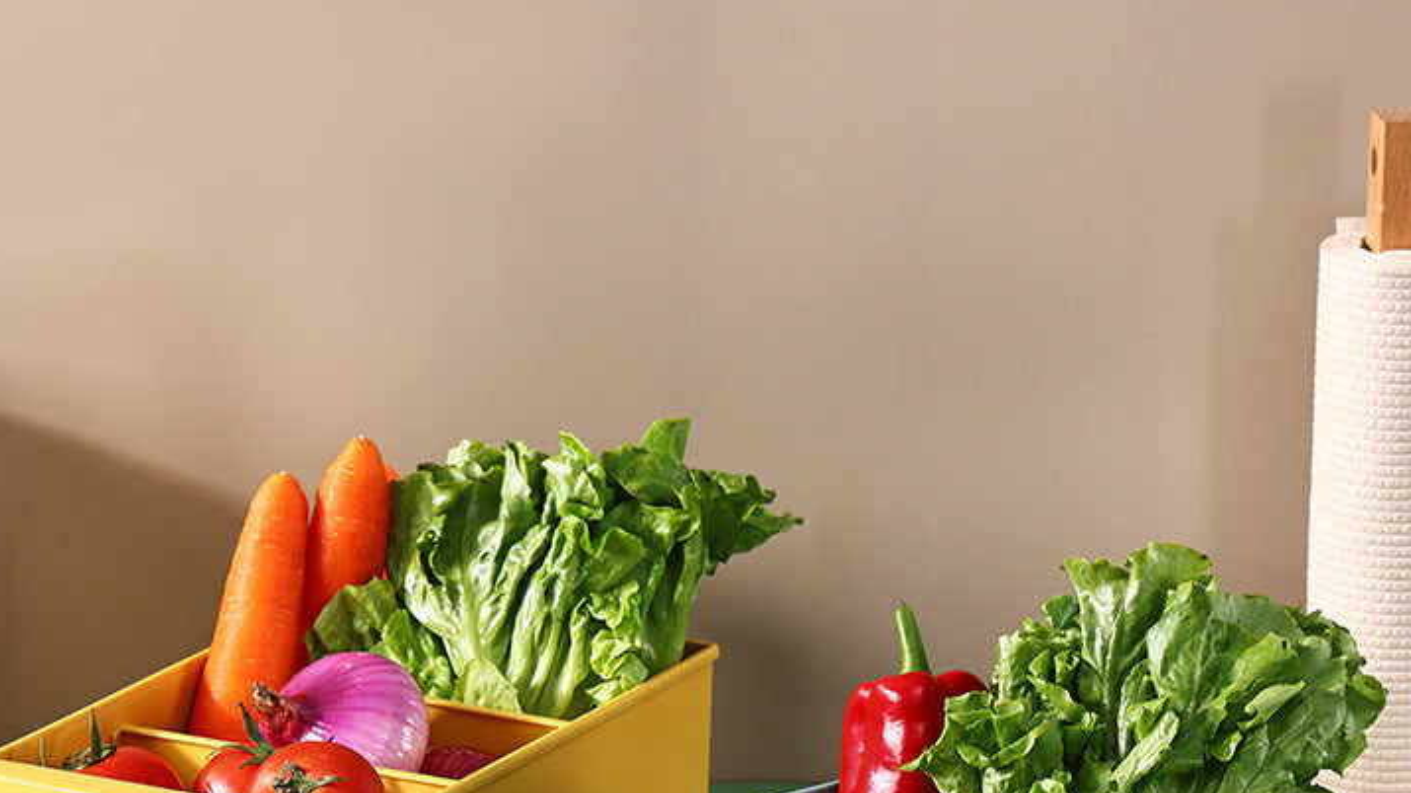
I'd like to know the width of the orange carrot seen at column 257, row 610. Report lengths in meters. Answer in a sentence. I'd say 0.03 m.
At what distance from the camera does the orange carrot seen at column 257, row 610 appear? Report lengths in meters. Tell me briefly. 1.61 m or so.
How far would I have to move to get from the orange carrot seen at column 257, row 610 to the red onion seen at column 350, row 709 in a straight line? Report lengths in meters. Tell me briefly. Best guess: 0.12 m.
